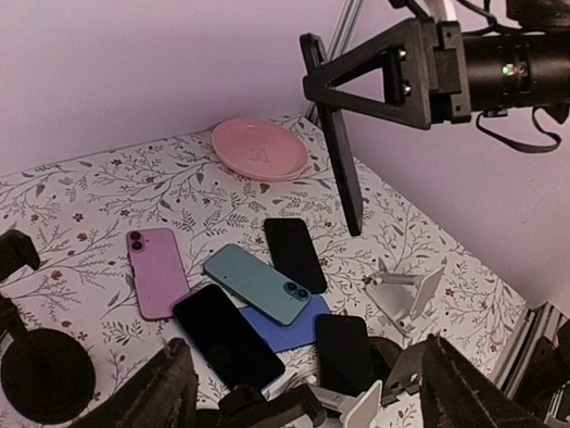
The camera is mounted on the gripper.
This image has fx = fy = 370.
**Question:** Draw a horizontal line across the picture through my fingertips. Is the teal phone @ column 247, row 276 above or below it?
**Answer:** The teal phone @ column 247, row 276 appears above the fingertips in the picture.

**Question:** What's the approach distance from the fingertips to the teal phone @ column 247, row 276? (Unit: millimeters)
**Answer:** The fingertips would draw level with the teal phone @ column 247, row 276 after a forward move of 317 mm.

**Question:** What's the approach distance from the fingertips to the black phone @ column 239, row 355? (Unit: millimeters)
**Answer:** The fingertips would draw level with the black phone @ column 239, row 355 after a forward move of 196 mm.

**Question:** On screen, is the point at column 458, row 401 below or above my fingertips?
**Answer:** The point at column 458, row 401 appears below the fingertips in the photo.

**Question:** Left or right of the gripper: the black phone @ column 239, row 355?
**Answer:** In the photo, the black phone @ column 239, row 355 is found to the left of the gripper.

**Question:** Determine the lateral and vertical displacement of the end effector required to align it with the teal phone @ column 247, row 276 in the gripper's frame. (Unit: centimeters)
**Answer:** Aligning the claw with the teal phone @ column 247, row 276 in the gripper's own frame takes 8.3 cm to the left and 25.3 cm down.

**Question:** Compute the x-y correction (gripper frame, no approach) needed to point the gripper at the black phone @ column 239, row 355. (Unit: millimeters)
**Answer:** The sideways and vertical offset from the gripper's axis to the black phone @ column 239, row 355 is 79 mm to the left and 272 mm down.

